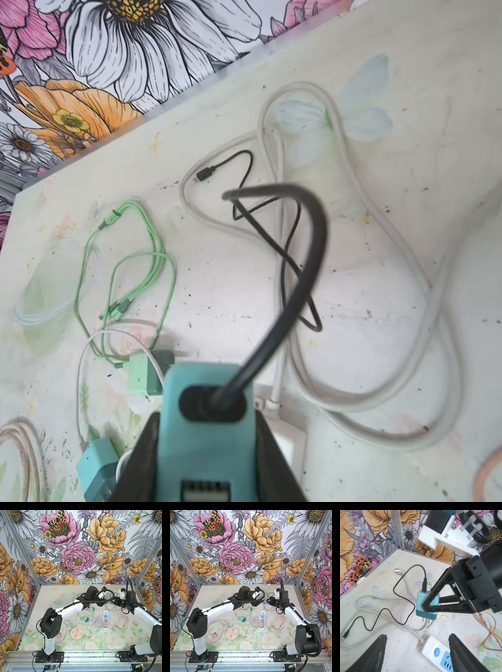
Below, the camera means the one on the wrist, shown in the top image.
1. point <441, 356> or point <431, 78> nearer to camera
Reply in plain English.
From the camera's viewpoint, the closer of point <441, 356> and point <431, 78> is point <441, 356>.
2. Depth-wise, point <128, 298> or point <55, 132>: which comes first? Reply in plain English.
Checking point <128, 298> against point <55, 132>, the one with less depth is point <128, 298>.
3. Farther one, point <226, 473> or point <197, 318>? Reply in plain English.
Of point <226, 473> and point <197, 318>, the camera is farther from point <197, 318>.
4. In this picture, how far from the camera is point <299, 441>? Reply in plain English.
The range from the camera to point <299, 441> is 20.0 centimeters.
5. Kindly provide the distance between point <299, 441> and point <55, 132>. Reply in plain English.
As the crow flies, point <299, 441> to point <55, 132> is 64.4 centimeters.
